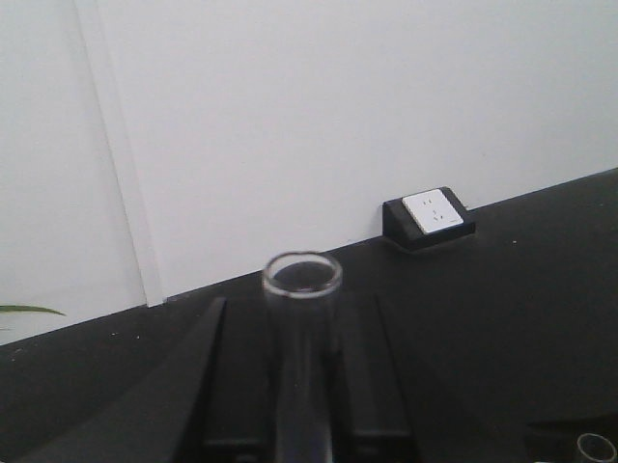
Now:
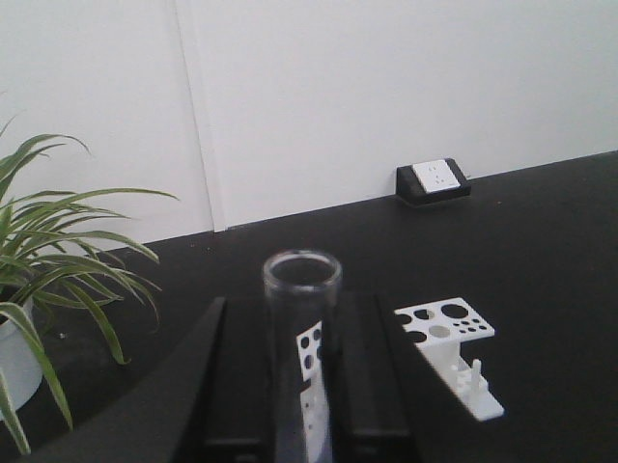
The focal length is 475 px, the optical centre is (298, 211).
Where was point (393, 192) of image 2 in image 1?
[380, 233]
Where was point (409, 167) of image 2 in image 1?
[399, 201]
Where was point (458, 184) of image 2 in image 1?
[460, 221]
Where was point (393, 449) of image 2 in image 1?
on the gripper
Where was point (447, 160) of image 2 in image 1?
[443, 190]
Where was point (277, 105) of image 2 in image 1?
[227, 131]
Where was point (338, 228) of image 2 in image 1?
hidden
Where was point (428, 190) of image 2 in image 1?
[426, 230]
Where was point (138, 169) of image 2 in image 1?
[28, 230]
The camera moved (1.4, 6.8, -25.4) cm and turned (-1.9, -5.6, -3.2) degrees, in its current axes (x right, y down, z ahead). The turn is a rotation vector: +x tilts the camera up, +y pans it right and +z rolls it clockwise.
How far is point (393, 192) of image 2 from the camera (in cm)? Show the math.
In image 1: (380, 233)
Lens distortion: small
Corrected for the turn = (380, 233) rotated by (1.9, 5.6, 3.2) degrees = (428, 223)
Parallax in x = 428 − 393 = 35 px
Pixels from centre = 428 − 298 = 130 px
Depth = (focal length × move right − pixels from centre × move ahead) / parallax = (475 × 1.4 − 130 × (-25.4)) / 35 = (665 − (-3302)) / 35 = 3967 / 35 = 113.3 cm
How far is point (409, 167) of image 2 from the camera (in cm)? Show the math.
In image 1: (399, 201)
Lens distortion: small
Corrected for the turn = (399, 201) rotated by (1.9, 5.6, 3.2) degrees = (450, 192)
Parallax in x = 450 − 409 = 41 px
Pixels from centre = 450 − 298 = 152 px
Depth = (focal length × move right − pixels from centre × move ahead) / parallax = (475 × 1.4 − 152 × (-25.4)) / 41 = (665 − (-3860.8)) / 41 = 4525.8 / 41 = 110.4 cm
